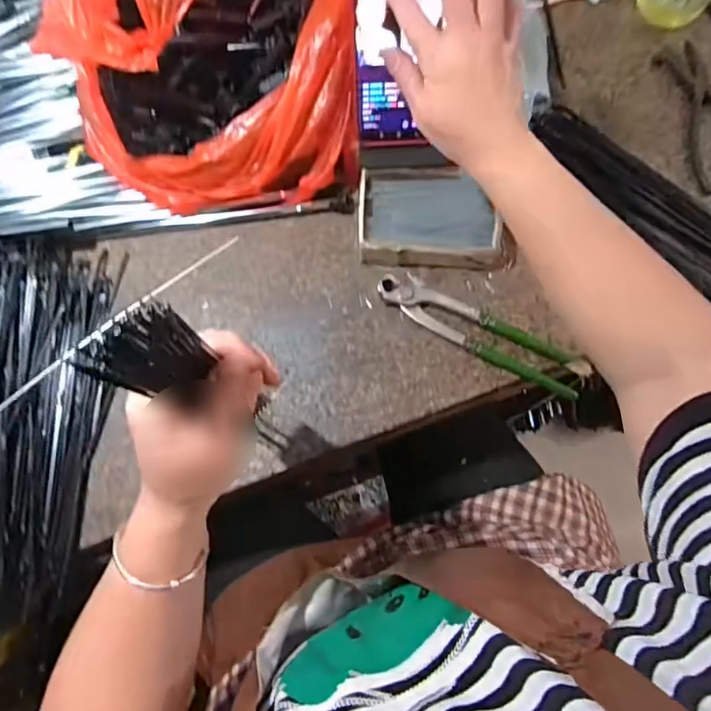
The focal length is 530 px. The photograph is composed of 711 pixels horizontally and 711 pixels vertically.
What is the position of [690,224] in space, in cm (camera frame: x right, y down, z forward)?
(32.2, -12.6, 51.0)

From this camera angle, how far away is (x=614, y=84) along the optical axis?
1.886 ft

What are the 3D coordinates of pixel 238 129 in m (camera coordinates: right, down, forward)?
(-0.102, -0.196, 0.460)

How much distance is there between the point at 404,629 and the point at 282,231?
0.378 m

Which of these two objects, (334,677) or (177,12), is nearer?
(334,677)

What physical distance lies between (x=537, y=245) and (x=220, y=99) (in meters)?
0.320

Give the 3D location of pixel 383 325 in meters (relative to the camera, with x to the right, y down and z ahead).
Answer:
(0.026, -0.028, 0.499)

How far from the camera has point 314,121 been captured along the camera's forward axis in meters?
0.465

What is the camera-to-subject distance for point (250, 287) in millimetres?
512

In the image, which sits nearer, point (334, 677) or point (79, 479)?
point (334, 677)

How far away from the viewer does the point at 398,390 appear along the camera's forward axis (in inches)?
19.01

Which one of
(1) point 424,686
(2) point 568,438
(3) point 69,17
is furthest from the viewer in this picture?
(2) point 568,438

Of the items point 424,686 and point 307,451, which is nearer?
point 424,686

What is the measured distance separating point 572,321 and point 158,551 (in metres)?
0.305

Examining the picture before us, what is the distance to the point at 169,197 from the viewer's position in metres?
0.492

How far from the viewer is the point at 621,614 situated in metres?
0.256

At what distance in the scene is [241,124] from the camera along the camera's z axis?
0.459 meters

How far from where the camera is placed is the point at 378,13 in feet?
1.338

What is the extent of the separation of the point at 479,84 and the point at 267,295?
10.19 inches

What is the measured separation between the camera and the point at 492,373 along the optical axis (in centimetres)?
48.8

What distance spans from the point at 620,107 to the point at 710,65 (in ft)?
0.379

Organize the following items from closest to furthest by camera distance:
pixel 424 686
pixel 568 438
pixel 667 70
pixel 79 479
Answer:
pixel 424 686 < pixel 79 479 < pixel 667 70 < pixel 568 438

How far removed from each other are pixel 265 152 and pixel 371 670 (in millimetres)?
407
